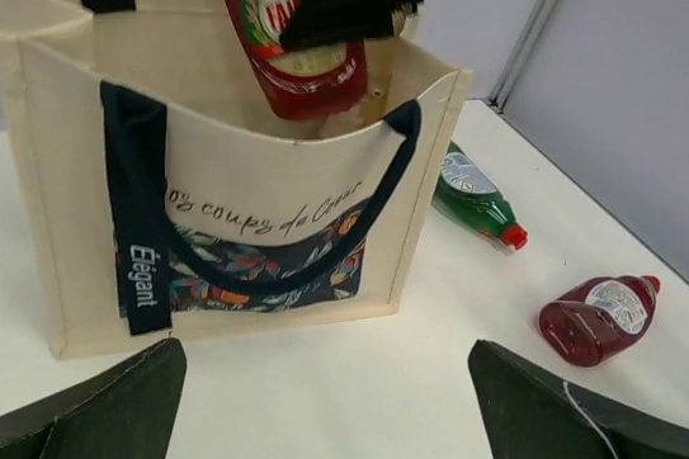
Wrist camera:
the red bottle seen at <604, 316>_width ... 0.094m
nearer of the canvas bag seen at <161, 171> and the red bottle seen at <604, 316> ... the canvas bag
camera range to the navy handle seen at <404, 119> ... 0.331m
